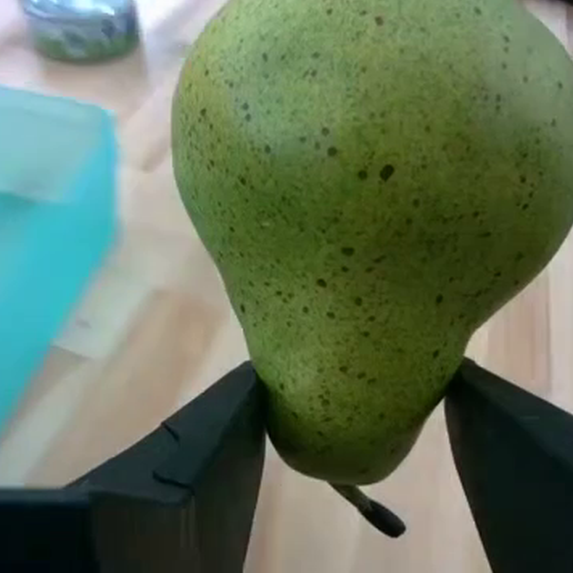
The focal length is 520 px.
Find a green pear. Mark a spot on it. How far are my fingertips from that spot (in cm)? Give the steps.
Where the fingertips would meet: at (360, 379), depth ≈ 11.0 cm
Green pear: at (380, 108), depth ≈ 6.7 cm
Forward = object depth - fingertip depth = 6.7 - 11.0 = -4.3 cm
Right of the fingertips ≈ -0.1 cm
Down from the fingertips ≈ -4.2 cm
Straight-line distance = sqrt(forward^2 + right^2 + down^2) = sqrt((-4.3)^2 + (-0.1)^2 + (-4.2)^2) = 6.0 cm
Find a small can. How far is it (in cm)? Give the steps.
Pixel: (84, 26)
Edge pixels: (29, 28), (137, 28)
Apparent size = 137 - 29 = 108 px
Physical size ≈ 7.6 cm
Depth = focal length * physical size / apparent size = 520 * 7.6 / 108 = 36.6 cm
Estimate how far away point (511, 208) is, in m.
0.073
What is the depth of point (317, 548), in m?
0.205
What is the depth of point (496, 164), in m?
0.070
